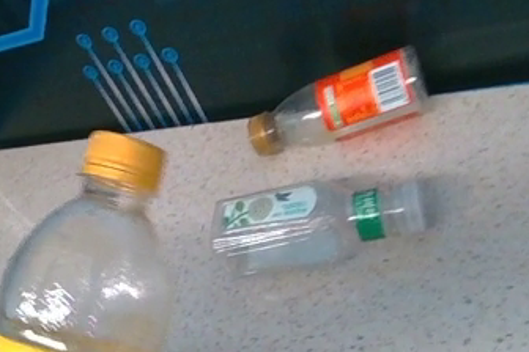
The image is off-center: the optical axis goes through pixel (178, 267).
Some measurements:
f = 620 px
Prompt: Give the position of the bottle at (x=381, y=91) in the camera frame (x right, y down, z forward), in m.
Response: (0.171, -0.148, 0.516)

